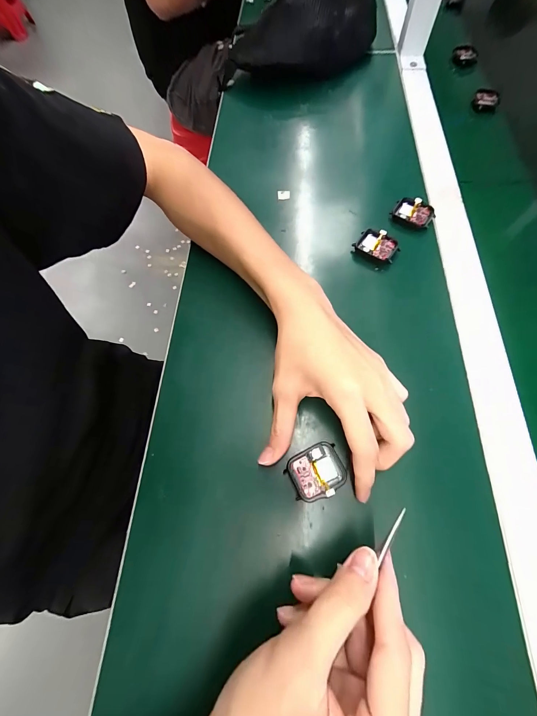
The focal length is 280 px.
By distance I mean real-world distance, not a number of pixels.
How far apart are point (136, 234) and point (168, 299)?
38.3 cm

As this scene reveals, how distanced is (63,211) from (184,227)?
11.7 centimetres

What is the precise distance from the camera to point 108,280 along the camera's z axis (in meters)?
1.297

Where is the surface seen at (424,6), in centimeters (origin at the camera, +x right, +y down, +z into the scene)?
(22.7, -51.4, 39.4)

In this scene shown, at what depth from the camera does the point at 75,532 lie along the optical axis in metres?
0.360

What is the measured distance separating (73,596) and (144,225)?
1.358 metres

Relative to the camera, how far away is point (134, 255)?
1.314m

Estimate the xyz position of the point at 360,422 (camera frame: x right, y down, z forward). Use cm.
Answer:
(6.7, 4.6, 20.7)

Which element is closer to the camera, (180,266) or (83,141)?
(83,141)

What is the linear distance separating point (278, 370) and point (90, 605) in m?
0.417

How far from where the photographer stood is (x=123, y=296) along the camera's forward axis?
4.078 ft

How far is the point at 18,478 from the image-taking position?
0.341 meters

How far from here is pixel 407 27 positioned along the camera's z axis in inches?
16.79

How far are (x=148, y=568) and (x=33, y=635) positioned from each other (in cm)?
127.3

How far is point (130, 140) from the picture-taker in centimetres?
28.7

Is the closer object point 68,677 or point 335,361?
point 335,361

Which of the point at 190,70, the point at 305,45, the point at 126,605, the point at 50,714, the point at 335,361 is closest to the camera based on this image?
the point at 335,361

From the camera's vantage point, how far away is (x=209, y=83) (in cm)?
71.8

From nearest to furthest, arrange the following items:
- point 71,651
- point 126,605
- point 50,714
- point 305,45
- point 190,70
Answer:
1. point 126,605
2. point 305,45
3. point 190,70
4. point 50,714
5. point 71,651

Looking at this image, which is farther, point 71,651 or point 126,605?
point 71,651

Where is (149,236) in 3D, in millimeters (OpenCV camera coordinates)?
(-553, -572, 1325)

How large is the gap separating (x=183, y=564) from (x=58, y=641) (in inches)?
48.68

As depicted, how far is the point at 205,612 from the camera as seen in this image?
0.263 m
